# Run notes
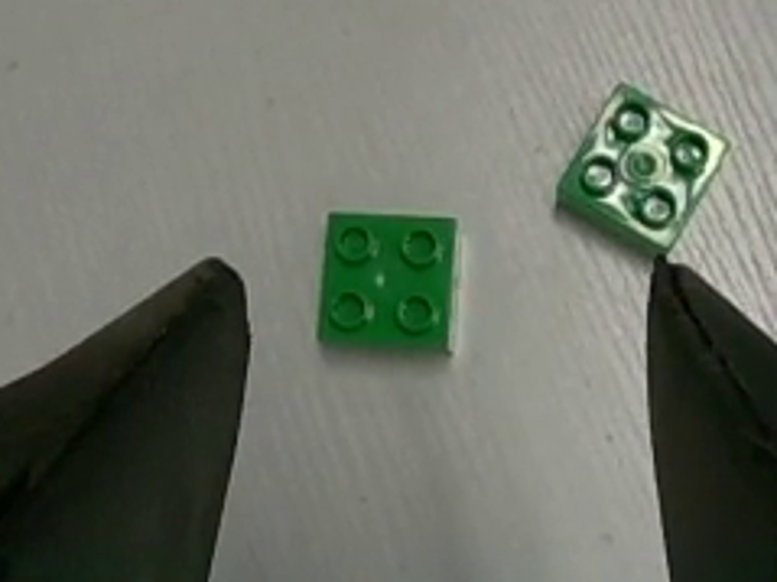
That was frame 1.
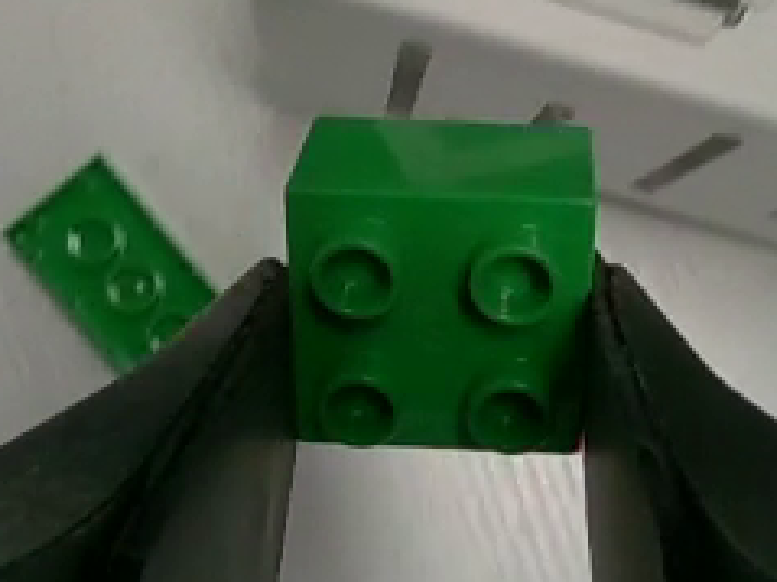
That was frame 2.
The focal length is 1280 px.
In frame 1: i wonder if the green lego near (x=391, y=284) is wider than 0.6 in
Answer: Yes.
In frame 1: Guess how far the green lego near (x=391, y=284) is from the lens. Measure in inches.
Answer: The green lego near (x=391, y=284) sits about 12.1 in away.
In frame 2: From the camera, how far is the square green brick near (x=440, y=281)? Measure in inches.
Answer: 5.3 in from the camera.
